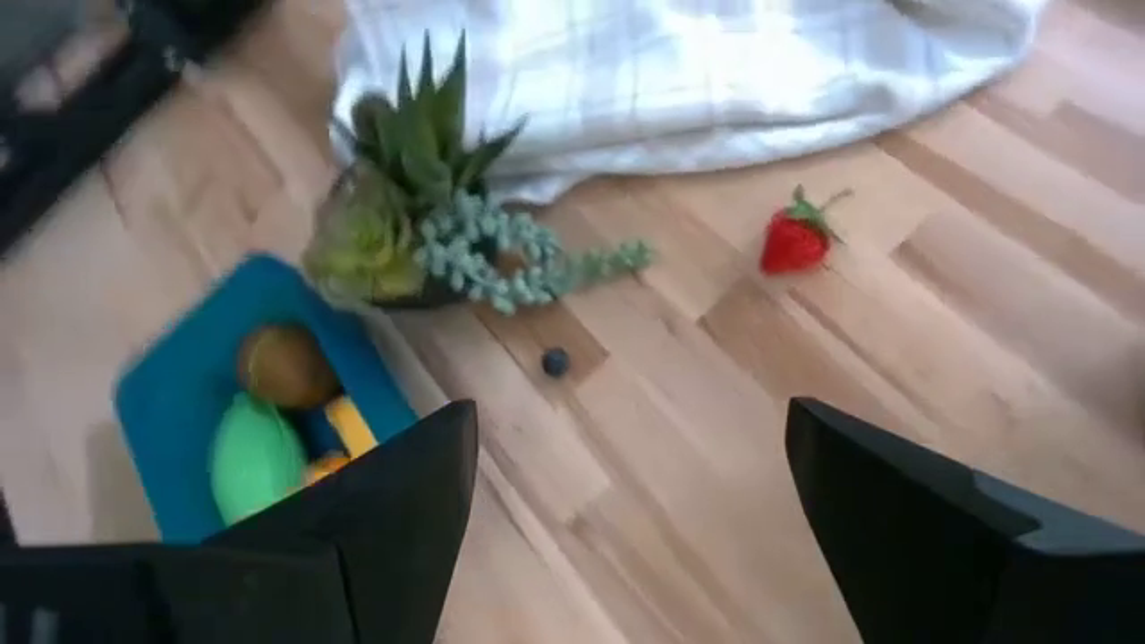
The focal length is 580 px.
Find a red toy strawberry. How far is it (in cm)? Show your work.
Position in the image: (797, 244)
Endpoints: (771, 221), (831, 239)
Span in the image = sqrt((831 - 771)^2 + (239 - 221)^2) = 63 px
True span: about 3.0 cm
Depth = focal length * true span / span in the image = 580 * 3.0 / 63 = 27.6 cm
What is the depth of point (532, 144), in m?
0.33
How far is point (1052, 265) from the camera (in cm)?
26.7
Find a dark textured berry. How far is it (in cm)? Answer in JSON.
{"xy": [555, 360], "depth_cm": 31.8}
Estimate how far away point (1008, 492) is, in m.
0.07
